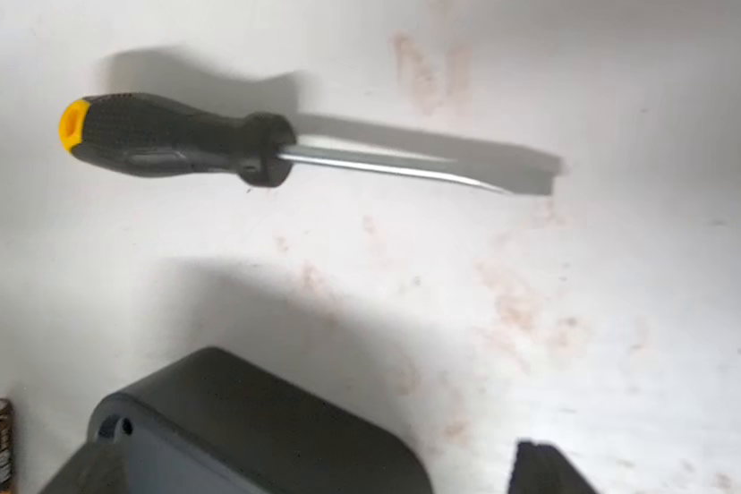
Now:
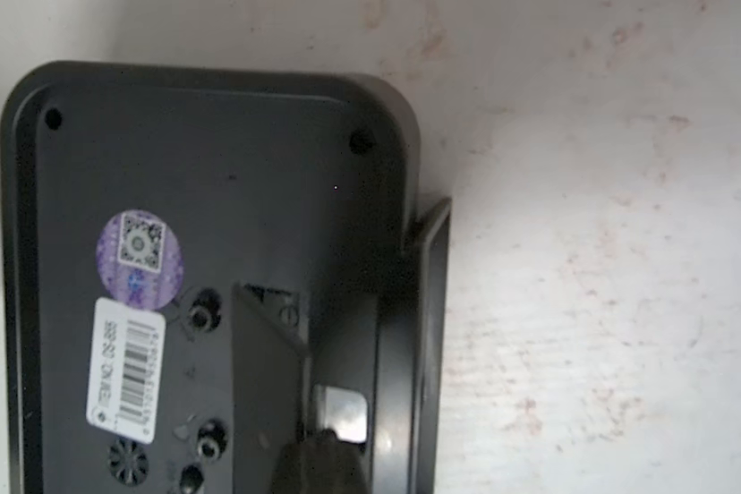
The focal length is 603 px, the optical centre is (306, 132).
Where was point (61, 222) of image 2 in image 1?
out of view
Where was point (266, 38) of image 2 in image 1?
[312, 365]
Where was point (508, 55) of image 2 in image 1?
hidden
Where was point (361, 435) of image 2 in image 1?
out of view
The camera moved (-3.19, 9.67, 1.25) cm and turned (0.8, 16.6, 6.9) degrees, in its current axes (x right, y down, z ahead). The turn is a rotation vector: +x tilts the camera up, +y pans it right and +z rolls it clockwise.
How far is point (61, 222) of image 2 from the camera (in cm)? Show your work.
Match in image 1: out of view, so can't triangulate
Depth ≈ 14.9 cm
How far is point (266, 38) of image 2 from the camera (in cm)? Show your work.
Match in image 1: (312, 365)
Lens distortion: small, but non-square pixels can throw off triangulation
Depth ≈ 16.7 cm
